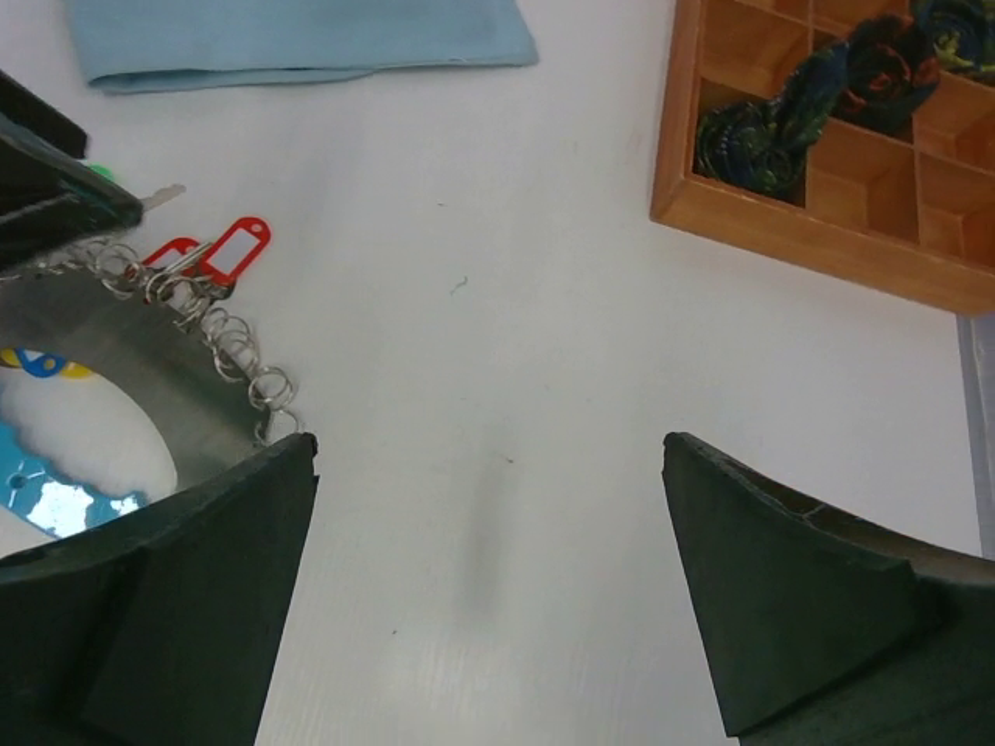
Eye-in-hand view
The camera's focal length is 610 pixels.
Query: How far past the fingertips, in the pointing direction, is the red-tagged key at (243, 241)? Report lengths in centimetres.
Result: ~20.4 cm.
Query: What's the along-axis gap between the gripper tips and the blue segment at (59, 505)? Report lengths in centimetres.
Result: ~5.4 cm.
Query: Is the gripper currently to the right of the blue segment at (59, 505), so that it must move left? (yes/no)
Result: Yes.
